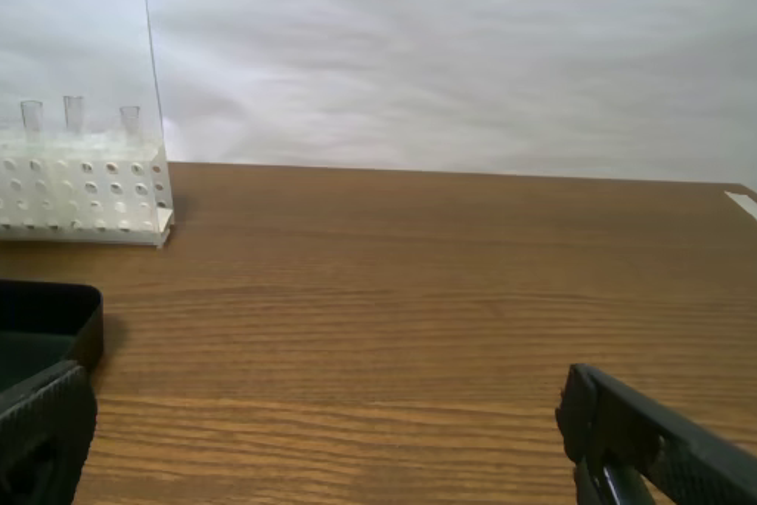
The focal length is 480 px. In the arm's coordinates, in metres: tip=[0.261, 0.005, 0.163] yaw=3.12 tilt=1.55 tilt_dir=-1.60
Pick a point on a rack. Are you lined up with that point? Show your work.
Rack: pixel (64, 195)
Spot straight below the gripper: below the image
Gap right in the image: about -0.227 m
Gap up in the image: about 0.307 m
Image right, in the arm's axes = (cos(yaw), sin(yaw)) = (cos(3.12), sin(3.12)) = (-1.000, 0.022)
Image up, in the arm's axes = (-sin(yaw), cos(yaw)) = (-0.022, -1.000)
Move = gap right * image right + gap up * image up = -0.227 * (-1.000, 0.022) + 0.307 * (-0.022, -1.000) = (0.220, -0.312) m
New position = tip + move = (0.261, 0.005) + (0.220, -0.312) = (0.481, -0.307) m
Length of the move = sqrt(0.220^2 + (-0.312)^2) = 0.382 m
Lined up (within 0.02 m)? 0.382 >= 0.02, so no
